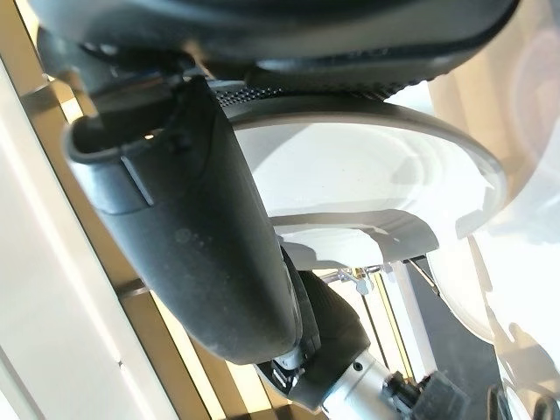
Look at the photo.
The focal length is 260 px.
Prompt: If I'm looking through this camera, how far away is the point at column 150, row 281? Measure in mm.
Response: From the lens, the point at column 150, row 281 is about 64 millimetres away.

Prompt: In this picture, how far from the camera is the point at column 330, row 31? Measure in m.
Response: In this image, the depth of the point at column 330, row 31 is roughly 0.043 metres.

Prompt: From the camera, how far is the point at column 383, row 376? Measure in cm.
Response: The point at column 383, row 376 appears at a camera distance of 17.1 centimetres.

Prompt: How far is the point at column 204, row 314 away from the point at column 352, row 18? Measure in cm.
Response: The direct distance between the point at column 204, row 314 and the point at column 352, row 18 works out to 7.2 centimetres.

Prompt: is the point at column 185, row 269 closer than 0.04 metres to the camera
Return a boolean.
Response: False

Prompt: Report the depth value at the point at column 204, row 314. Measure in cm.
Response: The point at column 204, row 314 sits 7.1 centimetres from the camera.

